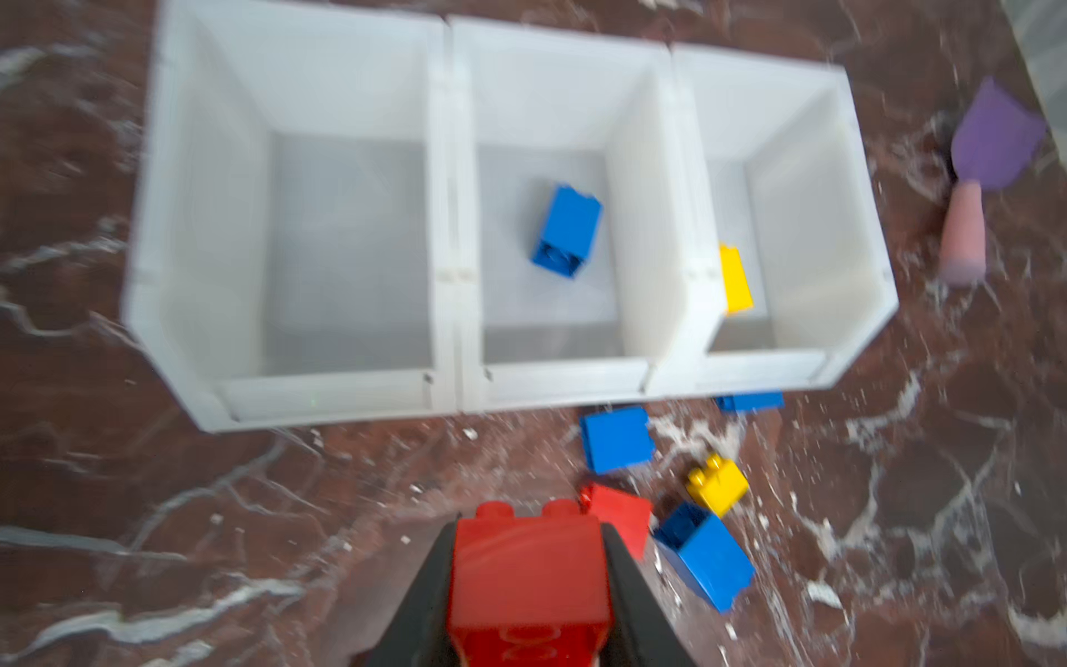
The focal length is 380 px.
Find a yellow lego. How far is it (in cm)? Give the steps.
Pixel: (717, 487)
Edge pixels: (698, 502), (736, 464)
Size in pixels = √((736 - 698)² + (502 - 464)²) = 54 px
True size ≈ 3.5 cm
Distance = focal length · true size / size in pixels = 380 · 3.5 / 54 = 24.6 cm
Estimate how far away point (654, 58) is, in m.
0.21
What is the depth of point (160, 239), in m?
0.15
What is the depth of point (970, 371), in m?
0.31
